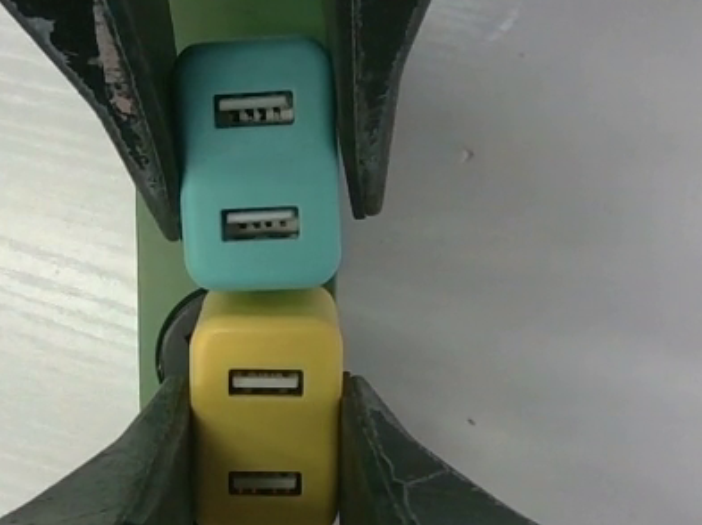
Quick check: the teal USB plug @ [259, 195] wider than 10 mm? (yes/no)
yes
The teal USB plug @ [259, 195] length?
39 mm
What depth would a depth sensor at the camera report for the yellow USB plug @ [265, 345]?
127 mm
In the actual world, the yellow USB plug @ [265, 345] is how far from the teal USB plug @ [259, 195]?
24 mm
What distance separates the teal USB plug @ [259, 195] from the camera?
123 mm
